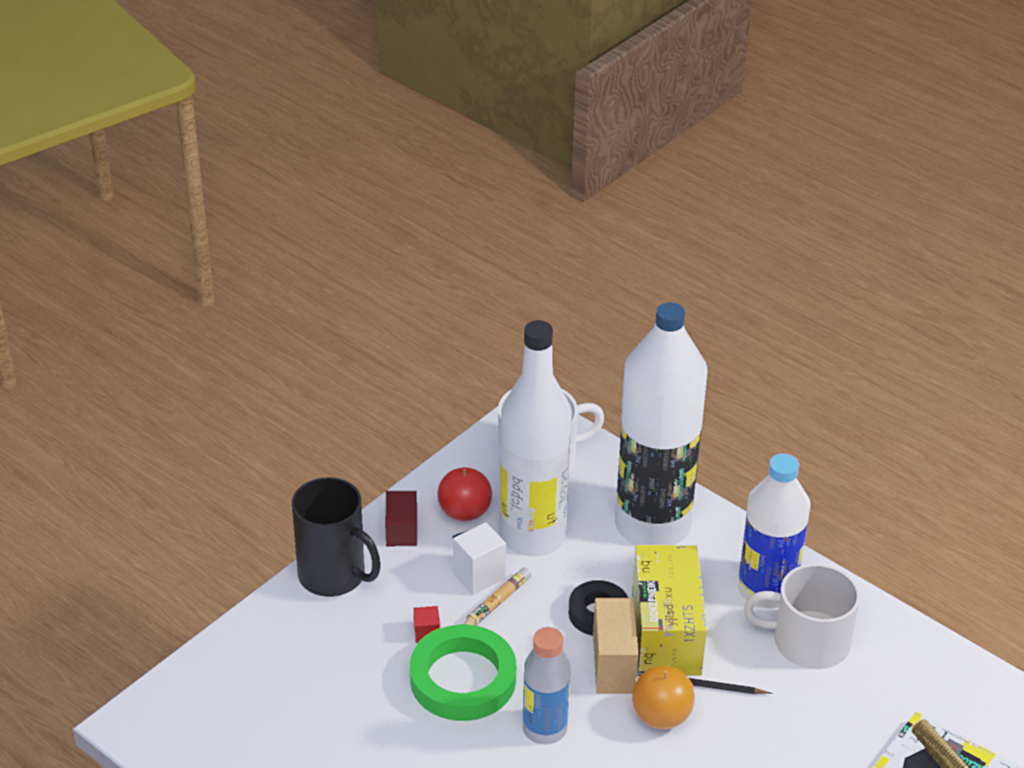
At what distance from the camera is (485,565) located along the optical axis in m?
2.210

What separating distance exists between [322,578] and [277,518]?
0.972 m

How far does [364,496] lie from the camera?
320.4 centimetres

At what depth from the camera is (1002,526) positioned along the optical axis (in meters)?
3.172

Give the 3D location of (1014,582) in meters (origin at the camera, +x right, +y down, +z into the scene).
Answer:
(0.766, 0.302, 3.082)

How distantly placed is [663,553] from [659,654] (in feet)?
0.382

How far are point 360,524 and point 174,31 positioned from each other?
90.31 inches

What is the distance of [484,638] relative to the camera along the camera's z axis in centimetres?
215.0

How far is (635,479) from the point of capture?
7.306 ft

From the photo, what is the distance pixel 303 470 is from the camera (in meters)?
3.246

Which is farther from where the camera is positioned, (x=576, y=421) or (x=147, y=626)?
(x=147, y=626)

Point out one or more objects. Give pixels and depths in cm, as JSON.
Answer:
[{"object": "bottle", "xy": [546, 688], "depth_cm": 201.7}]

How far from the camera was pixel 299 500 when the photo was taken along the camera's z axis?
86.61 inches

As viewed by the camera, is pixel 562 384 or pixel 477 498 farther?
pixel 562 384

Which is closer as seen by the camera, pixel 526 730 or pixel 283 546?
pixel 526 730

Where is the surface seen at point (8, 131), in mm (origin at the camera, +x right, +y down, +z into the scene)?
(-782, -392, 3144)

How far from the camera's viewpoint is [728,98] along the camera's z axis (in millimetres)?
4050

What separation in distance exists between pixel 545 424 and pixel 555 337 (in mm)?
1360
